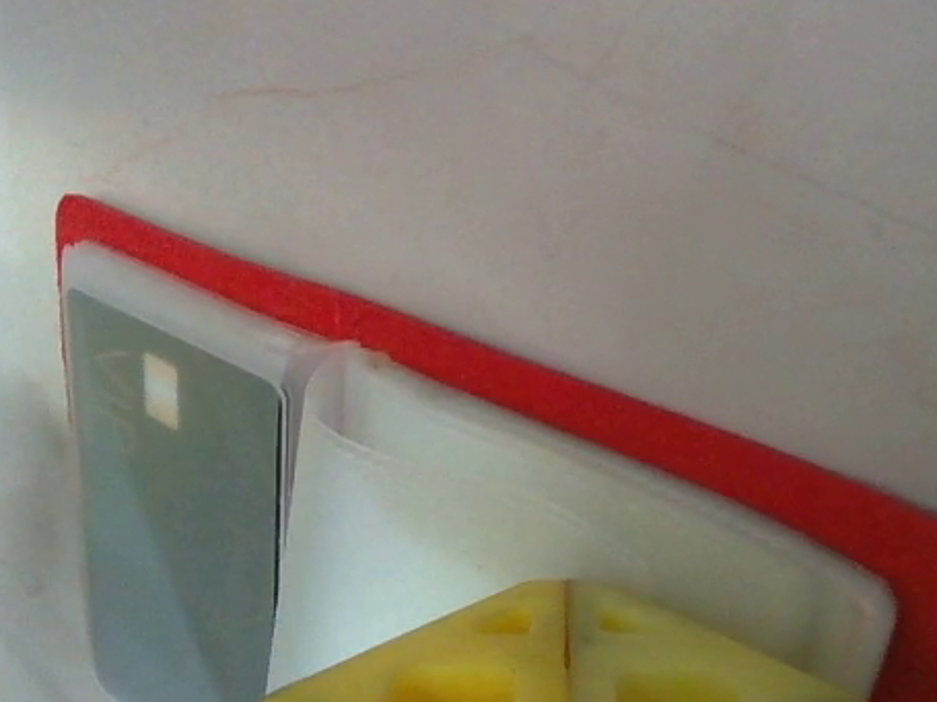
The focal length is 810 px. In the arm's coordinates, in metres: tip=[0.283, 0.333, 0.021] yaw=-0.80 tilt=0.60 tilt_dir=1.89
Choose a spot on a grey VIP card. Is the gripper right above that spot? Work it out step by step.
Grey VIP card: at (176, 425)
Where the gripper would land: (600, 589)
Error right in the picture ≈ -0.074 m
Error up in the picture ≈ 0.010 m
Picture right, in the arm's axes = (cos(yaw), sin(yaw)) = (cos(-0.80), sin(-0.80)) = (0.697, -0.717)
Picture up, in the arm's axes = (-sin(yaw), cos(yaw)) = (0.717, 0.697)
Move = error right × picture right + error up × picture up = -0.074 × (0.697, -0.717) + 0.010 × (0.717, 0.697) = (-0.044, 0.060) m
Target = tip + move = (0.283, 0.333) + (-0.044, 0.060) = (0.239, 0.393) m
Length of the move = √((-0.044)² + 0.060²) = 0.074 m
Lined up (within 0.02 m)? 0.074 ≥ 0.02, so no
